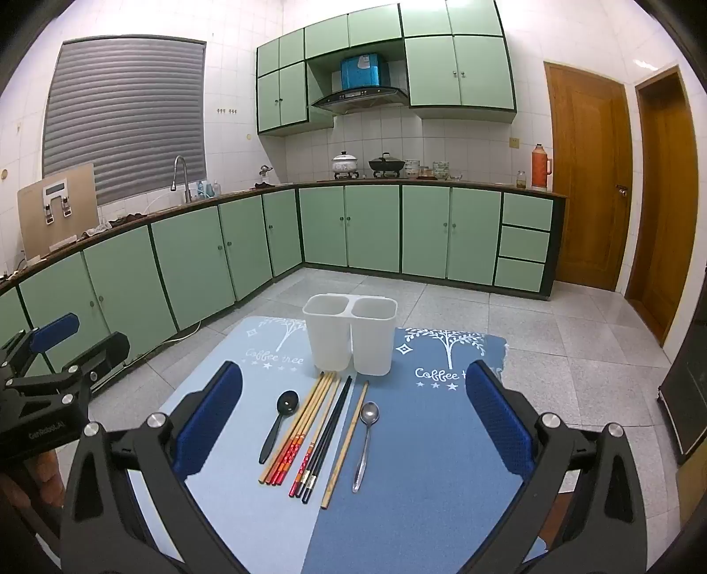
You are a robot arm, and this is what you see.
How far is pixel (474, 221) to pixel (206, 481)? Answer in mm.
1910mm.
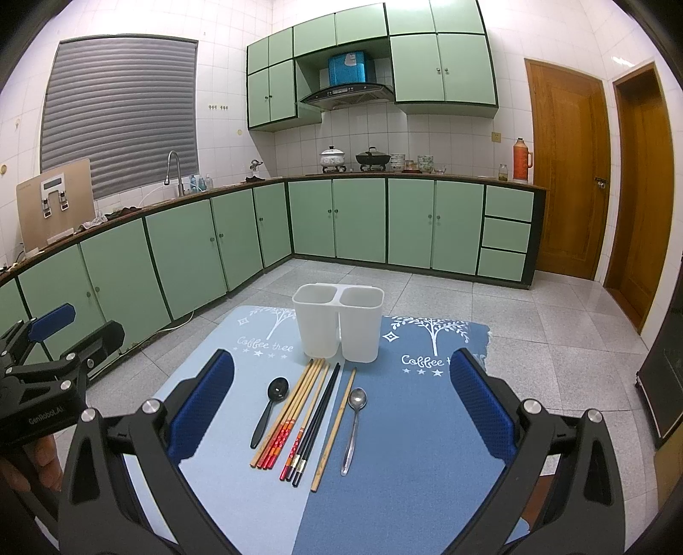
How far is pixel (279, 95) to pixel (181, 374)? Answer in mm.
2485mm.
